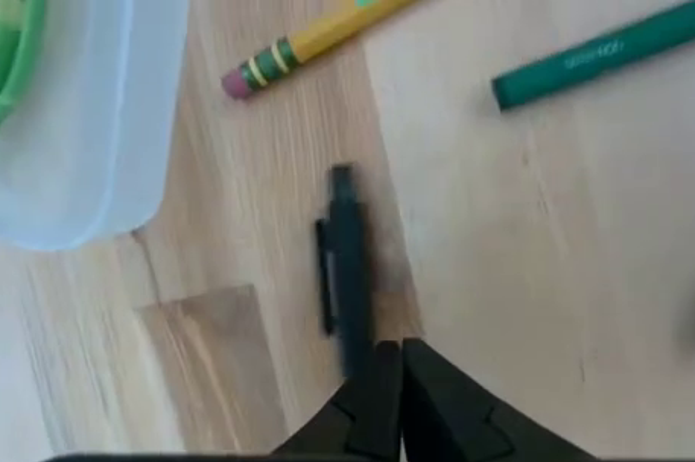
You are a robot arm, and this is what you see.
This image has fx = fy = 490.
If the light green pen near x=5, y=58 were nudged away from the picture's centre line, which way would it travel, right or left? left
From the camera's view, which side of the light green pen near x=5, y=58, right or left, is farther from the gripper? left
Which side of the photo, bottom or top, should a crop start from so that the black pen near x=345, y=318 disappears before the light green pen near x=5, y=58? bottom
